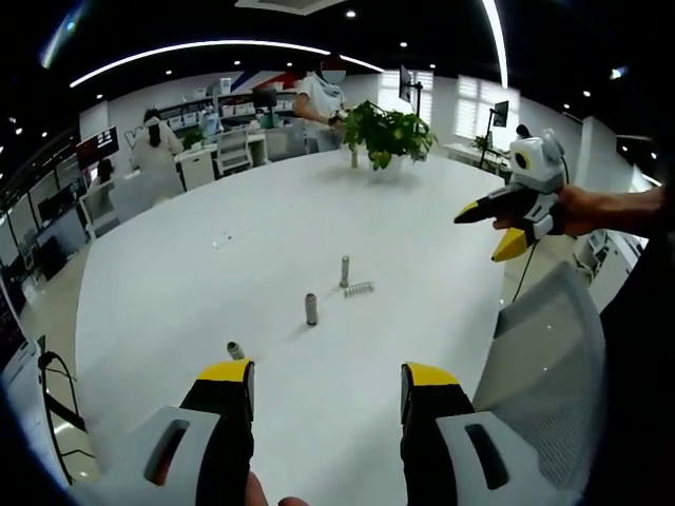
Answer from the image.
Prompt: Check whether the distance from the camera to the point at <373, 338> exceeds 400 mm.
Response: nope

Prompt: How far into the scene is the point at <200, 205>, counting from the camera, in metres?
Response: 0.701 m

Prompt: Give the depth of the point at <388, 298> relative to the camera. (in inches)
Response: 14.1 in

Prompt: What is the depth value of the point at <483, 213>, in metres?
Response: 0.266 m

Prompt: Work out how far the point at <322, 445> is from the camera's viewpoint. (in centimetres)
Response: 18.3 cm

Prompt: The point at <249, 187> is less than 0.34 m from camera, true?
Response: nope

